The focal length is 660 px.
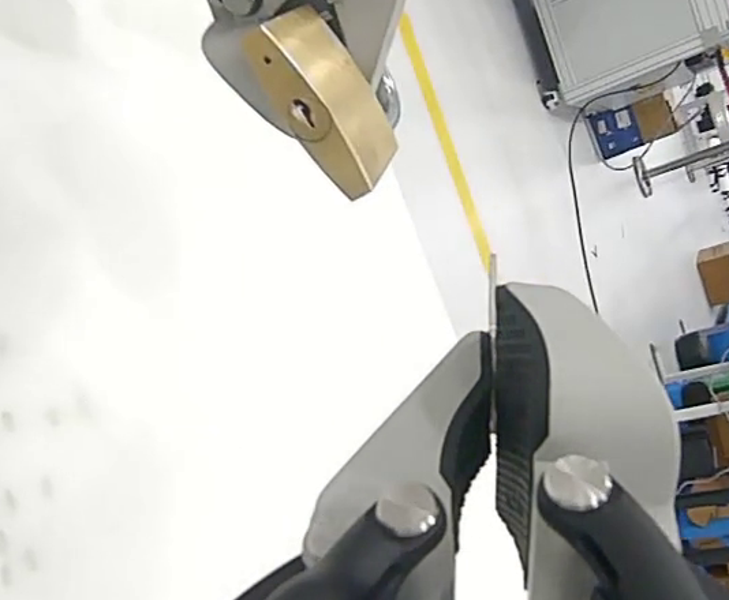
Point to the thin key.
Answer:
[489,293]

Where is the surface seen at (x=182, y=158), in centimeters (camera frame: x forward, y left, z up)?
(36.3, 9.3, 7.3)

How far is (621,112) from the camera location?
335.9 centimetres

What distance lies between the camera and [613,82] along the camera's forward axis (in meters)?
2.827

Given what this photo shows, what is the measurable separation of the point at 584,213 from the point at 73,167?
3023 millimetres

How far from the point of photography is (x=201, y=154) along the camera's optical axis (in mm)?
375

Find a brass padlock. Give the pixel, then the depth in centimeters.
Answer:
[316,100], 16.7 centimeters

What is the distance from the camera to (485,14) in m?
2.677

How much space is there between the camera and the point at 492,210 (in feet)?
7.503

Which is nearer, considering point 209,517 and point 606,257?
point 209,517

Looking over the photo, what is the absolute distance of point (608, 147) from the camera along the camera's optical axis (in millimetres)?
3431

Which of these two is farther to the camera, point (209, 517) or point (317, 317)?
point (317, 317)

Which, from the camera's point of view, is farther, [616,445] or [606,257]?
[606,257]

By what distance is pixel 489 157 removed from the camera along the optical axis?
93.52 inches

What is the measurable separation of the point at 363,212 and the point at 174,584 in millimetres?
279

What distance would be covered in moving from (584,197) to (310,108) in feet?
10.459

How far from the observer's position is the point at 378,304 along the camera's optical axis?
46.5cm

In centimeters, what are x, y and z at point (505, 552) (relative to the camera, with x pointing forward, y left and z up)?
(51.3, -11.8, -20.8)

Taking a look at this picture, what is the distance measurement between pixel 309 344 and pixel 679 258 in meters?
4.674
